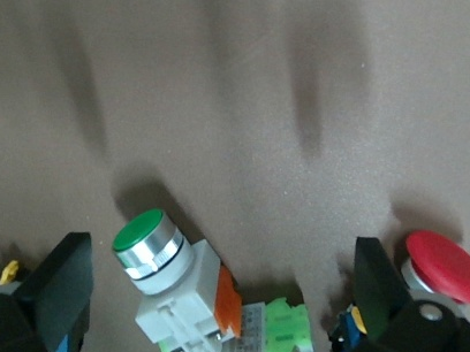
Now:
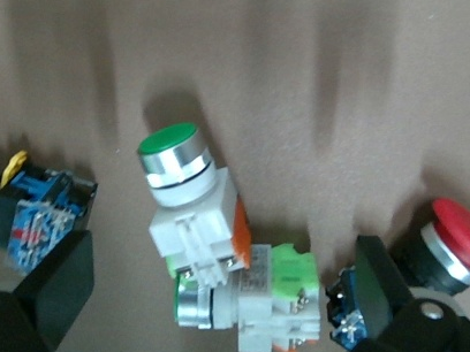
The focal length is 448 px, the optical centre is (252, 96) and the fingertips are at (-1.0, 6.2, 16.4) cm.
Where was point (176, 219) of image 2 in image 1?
[159, 306]
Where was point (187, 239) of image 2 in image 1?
[172, 323]
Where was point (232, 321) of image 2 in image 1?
out of view
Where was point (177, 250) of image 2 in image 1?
[166, 334]
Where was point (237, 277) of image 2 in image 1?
[232, 345]
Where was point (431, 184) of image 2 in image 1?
[405, 218]
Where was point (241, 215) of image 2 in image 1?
[226, 282]
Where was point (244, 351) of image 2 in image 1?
out of view
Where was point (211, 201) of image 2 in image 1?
[188, 283]
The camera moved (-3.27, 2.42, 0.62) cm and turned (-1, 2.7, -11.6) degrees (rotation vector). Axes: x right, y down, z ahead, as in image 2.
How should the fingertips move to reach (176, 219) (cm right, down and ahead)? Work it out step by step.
Same point in image 1: (159, 306)
Lens distortion: small
With the camera's turn undone = (159, 306) rotated by (1, -2.7, 11.6) degrees = (98, 274)
Shift in x = 98 - 176 = -78 px
Pixels from centre = 98 - 252 = -154 px
Depth = (focal length * move right - pixels from centre * move ahead) / shift = (448 * (-3.27) - (-154) * 0.62) / (-78) = (-1464.96 - (-95.48)) / (-78) = -1369.48 / (-78) = 17.6 cm
Right of the camera = (x - centre x) * depth / focal length = (176 - 252) * 17.6 / 448 = -3.0 cm
Down from the camera = (y - centre y) * depth / focal length = (219 - 96) * 17.6 / 448 = 4.8 cm
From the fingertips = (right, down, depth) - fingertips = (-3.0, 4.8, 17.6) - (-1.0, 6.2, 16.4) = (-2.0, -1.4, 1.2) cm
Between the fingers? maybe
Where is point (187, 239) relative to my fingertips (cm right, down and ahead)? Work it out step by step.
Same point in image 1: (172, 323)
Lens distortion: small
With the camera's turn undone = (172, 323) rotated by (1, -2.7, 11.6) degrees = (107, 293)
Shift in x = 107 - 187 = -80 px
Pixels from centre = 107 - 252 = -145 px
Depth = (focal length * move right - pixels from centre * move ahead) / shift = (448 * (-3.27) - (-145) * 0.62) / (-80) = (-1464.96 - (-89.9)) / (-80) = -1375.06 / (-80) = 17.2 cm
Right of the camera = (x - centre x) * depth / focal length = (187 - 252) * 17.2 / 448 = -2.5 cm
Down from the camera = (y - centre y) * depth / focal length = (239 - 96) * 17.2 / 448 = 5.5 cm
From the fingertips = (right, down, depth) - fingertips = (-2.5, 5.5, 17.2) - (-1.0, 6.2, 16.4) = (-1.5, -0.7, 0.8) cm
Between the fingers? maybe
